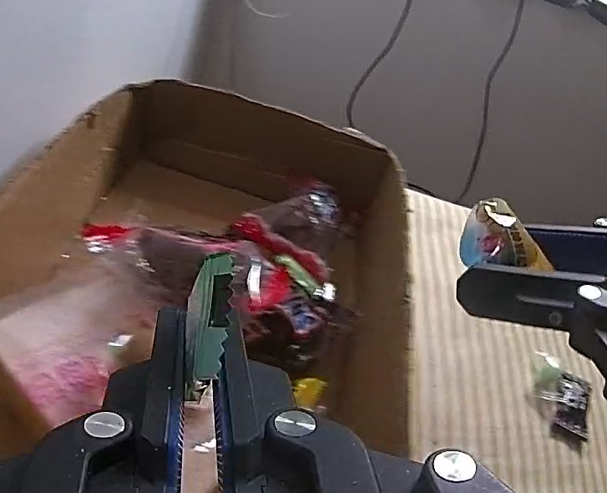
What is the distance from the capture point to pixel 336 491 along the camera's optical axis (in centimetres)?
7.2

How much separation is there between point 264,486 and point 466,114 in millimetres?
663

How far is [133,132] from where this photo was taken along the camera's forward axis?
0.301 metres

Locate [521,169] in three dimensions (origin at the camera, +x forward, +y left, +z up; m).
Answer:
(0.718, -0.331, 0.106)

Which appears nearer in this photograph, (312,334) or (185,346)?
(185,346)

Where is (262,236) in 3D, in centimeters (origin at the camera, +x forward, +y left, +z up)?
(26.7, 2.1, 0.5)

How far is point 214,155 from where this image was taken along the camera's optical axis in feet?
1.053

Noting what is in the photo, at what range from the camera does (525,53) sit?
60.0cm

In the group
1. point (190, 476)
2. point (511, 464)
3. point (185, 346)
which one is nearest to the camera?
point (185, 346)

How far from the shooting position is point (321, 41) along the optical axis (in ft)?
1.985

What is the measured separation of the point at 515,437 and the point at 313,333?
13.0 centimetres

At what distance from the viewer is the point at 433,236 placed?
36.0 centimetres

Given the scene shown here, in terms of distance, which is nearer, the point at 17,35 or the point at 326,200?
the point at 17,35

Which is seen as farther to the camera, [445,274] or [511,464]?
[445,274]

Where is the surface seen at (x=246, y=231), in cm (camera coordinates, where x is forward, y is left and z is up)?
(26.8, 3.0, 0.8)

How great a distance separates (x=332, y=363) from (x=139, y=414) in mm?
168

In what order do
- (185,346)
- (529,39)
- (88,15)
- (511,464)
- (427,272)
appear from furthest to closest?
(529,39) → (427,272) → (88,15) → (511,464) → (185,346)

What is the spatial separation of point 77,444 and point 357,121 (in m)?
0.632

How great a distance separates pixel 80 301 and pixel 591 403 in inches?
11.93

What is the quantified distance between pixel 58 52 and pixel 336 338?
8.31 inches

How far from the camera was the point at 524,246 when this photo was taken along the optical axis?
0.183 meters

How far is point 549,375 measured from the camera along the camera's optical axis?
286 millimetres

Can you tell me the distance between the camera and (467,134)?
684 mm
